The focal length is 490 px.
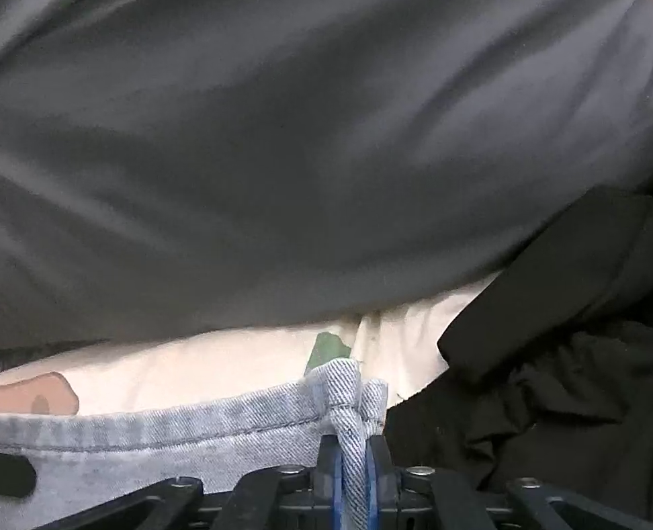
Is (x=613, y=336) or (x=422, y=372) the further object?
(x=422, y=372)

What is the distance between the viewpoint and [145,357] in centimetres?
30.9

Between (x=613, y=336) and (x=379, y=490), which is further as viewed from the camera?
(x=613, y=336)

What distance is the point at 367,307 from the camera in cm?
29.3

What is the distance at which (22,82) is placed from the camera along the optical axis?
21.4cm

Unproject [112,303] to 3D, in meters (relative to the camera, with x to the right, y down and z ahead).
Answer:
(-0.132, 0.020, 0.286)

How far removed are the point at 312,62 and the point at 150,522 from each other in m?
0.203

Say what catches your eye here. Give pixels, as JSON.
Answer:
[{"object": "hem", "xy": [352, 402]}]

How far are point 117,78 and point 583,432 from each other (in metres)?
0.280

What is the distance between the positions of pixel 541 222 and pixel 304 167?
0.412ft

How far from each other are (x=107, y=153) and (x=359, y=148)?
0.420 feet

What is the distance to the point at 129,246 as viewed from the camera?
0.869ft

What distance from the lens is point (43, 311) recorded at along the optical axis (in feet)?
0.930

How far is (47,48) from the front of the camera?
0.684 feet

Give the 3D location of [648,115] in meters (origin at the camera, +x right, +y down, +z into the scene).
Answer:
(0.166, -0.085, 0.214)

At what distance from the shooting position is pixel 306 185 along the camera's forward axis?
25.0cm

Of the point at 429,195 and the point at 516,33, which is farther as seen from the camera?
the point at 429,195

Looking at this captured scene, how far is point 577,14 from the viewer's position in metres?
0.206
